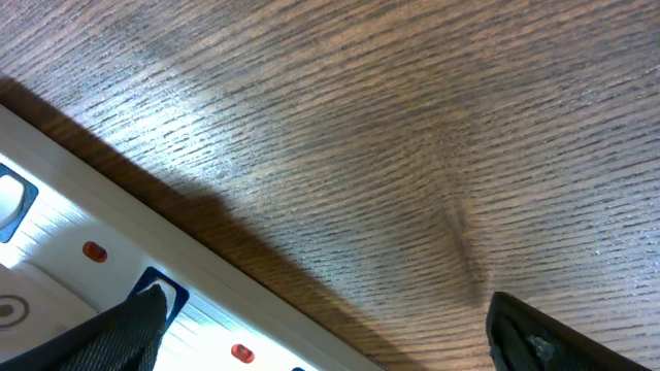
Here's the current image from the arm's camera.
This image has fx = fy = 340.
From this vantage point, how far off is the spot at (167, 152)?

Estimated at 11 cm.

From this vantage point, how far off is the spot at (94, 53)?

Estimated at 10 cm.

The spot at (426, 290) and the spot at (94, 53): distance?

About 12 cm apart.

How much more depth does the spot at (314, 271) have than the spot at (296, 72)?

Around 2 cm, I think.

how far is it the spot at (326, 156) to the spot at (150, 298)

6 cm

